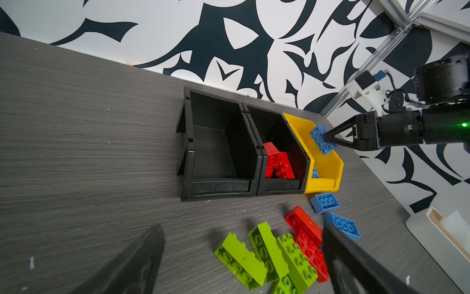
1. To reach the black bin at (222,156), which way would the blue studded rectangular plastic brick at (346,226) need to slide across the image, right or left?
(1) right
(2) left
2
2. Regarding the picture, is the black bin at (222,156) down or up from the blue studded rectangular plastic brick at (346,226)?
(1) up
(2) down
1
3. In the picture, would the black bin at (222,156) be moved right or left to get to the bright yellow plastic bin at (328,163)?
(1) left
(2) right
2
